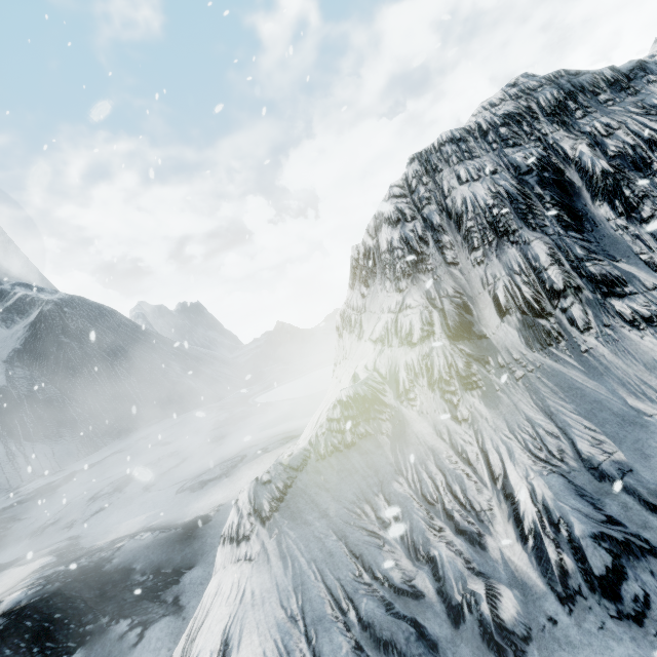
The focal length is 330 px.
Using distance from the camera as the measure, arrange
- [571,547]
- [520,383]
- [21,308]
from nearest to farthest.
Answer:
[571,547] < [520,383] < [21,308]

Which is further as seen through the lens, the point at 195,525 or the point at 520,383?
the point at 195,525

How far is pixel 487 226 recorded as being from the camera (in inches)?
180

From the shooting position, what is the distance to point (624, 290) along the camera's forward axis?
11.9ft

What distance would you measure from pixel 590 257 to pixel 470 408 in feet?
7.99

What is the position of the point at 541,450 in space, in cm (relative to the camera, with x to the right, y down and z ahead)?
(179, 102, 276)

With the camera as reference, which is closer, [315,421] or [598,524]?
[598,524]

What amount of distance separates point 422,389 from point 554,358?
1.40 m

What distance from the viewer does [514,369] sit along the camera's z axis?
3473 mm

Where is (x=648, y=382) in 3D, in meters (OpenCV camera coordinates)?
(2.95, 0.50, 3.04)

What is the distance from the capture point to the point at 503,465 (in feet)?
8.98

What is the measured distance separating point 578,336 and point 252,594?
153 inches

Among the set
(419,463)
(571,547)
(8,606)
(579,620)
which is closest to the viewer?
(579,620)

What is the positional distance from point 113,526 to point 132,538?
2.35m

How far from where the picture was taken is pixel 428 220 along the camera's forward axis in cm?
516

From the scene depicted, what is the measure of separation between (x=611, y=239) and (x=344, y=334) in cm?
380

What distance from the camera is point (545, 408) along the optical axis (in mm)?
3051

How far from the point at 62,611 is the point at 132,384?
19.1 metres

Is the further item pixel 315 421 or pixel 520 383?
pixel 315 421

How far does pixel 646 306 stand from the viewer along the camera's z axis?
136 inches

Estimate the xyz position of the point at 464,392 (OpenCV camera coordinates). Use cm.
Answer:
(142, 67, 342)

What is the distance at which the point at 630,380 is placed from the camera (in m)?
3.10

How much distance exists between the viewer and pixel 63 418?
17.1 metres
